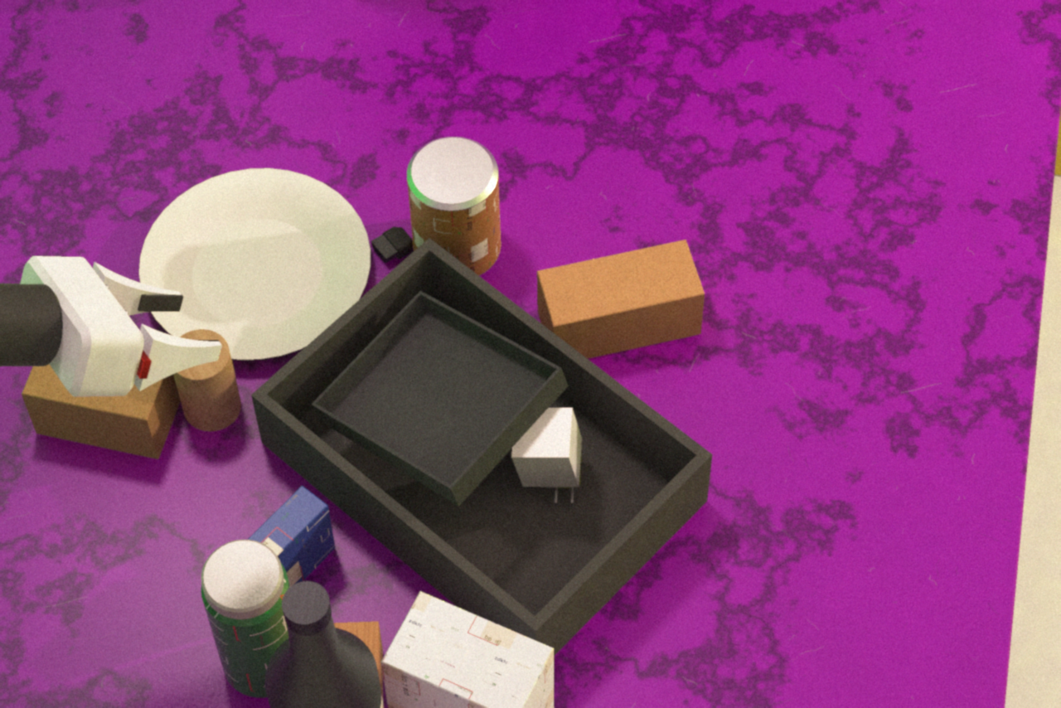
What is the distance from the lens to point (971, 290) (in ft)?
6.398

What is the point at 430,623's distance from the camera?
1623 millimetres

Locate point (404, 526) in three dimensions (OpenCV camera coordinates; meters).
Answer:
(-0.095, 0.130, 1.762)

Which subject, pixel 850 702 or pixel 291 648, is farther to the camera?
pixel 850 702

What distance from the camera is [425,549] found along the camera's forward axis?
5.782ft

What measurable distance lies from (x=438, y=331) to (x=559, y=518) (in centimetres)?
17.8

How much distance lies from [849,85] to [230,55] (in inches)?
21.75

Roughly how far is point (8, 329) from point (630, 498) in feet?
1.857

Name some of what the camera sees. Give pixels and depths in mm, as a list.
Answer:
- cylinder (209, 388): 1831 mm
- block (549, 451): 1783 mm

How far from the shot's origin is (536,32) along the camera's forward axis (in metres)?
2.102

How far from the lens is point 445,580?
1.778m

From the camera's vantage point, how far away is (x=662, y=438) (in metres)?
1.807

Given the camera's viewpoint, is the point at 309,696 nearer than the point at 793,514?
Yes

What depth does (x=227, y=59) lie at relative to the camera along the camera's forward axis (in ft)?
6.858

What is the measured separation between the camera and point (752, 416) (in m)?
1.888

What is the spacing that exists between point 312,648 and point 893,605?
517 mm

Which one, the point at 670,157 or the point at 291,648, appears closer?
the point at 291,648

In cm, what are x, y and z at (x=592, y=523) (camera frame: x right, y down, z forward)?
(4.9, 13.3, 183.5)
